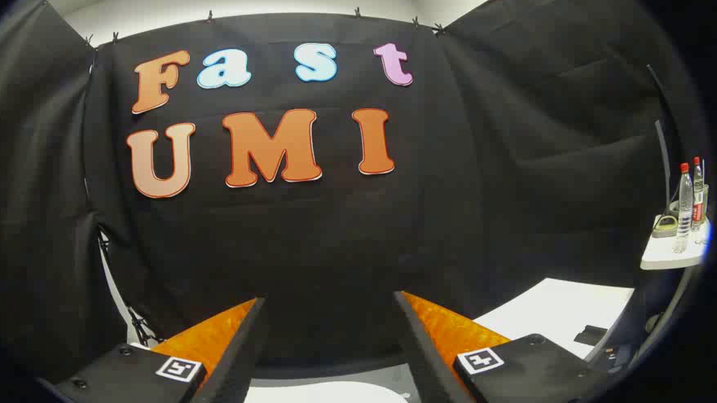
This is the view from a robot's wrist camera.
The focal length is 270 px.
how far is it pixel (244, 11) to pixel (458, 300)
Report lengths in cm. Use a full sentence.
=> The Euclidean distance from pixel (244, 11) to pixel (458, 300) measures 244.1 cm.
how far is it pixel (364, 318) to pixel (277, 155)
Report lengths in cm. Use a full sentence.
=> The Euclidean distance from pixel (364, 318) to pixel (277, 155) measures 101.1 cm.
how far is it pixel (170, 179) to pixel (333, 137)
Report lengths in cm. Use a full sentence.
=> The Euclidean distance from pixel (170, 179) to pixel (333, 137) measures 75.8 cm.
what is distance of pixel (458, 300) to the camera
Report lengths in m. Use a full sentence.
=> Looking through the camera, pixel (458, 300) is about 1.396 m away.
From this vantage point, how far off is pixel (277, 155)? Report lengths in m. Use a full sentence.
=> From where the picture was taken, pixel (277, 155) is about 1.070 m away.
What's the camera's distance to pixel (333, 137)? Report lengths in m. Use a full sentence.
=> The distance between the lens and pixel (333, 137) is 1.154 m.
